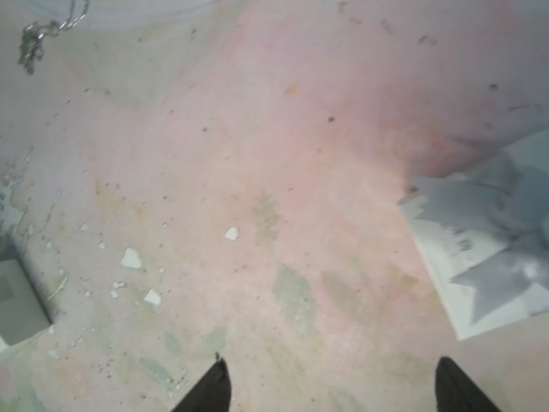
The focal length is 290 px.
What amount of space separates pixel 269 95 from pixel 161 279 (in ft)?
0.542

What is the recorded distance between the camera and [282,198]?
0.205 m

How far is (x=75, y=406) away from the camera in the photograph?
12.60 inches

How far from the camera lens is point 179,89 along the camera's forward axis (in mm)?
231

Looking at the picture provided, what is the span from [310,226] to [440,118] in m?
0.104

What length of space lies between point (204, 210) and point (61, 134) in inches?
5.94

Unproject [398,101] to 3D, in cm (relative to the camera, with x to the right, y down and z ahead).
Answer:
(7.7, -6.0, 16.6)

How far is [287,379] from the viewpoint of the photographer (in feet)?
0.715

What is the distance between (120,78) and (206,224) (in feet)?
0.422

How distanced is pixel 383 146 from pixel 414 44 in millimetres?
58

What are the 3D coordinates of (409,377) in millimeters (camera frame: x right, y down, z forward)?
(90, 107, 179)

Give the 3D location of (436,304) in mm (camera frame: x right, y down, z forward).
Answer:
(103, 59, 167)

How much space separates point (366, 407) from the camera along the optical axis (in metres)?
0.194

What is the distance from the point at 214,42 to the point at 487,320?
237 mm

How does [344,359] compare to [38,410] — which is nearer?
[344,359]

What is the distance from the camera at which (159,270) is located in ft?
0.846

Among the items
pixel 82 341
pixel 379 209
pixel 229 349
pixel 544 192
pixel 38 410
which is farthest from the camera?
pixel 38 410

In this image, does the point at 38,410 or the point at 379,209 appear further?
the point at 38,410

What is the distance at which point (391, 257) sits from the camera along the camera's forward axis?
17.6 centimetres

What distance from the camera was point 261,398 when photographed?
0.752 ft

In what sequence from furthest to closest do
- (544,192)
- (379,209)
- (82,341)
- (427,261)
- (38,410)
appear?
1. (38,410)
2. (82,341)
3. (379,209)
4. (427,261)
5. (544,192)

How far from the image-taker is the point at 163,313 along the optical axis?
0.856 ft

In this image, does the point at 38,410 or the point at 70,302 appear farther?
the point at 38,410
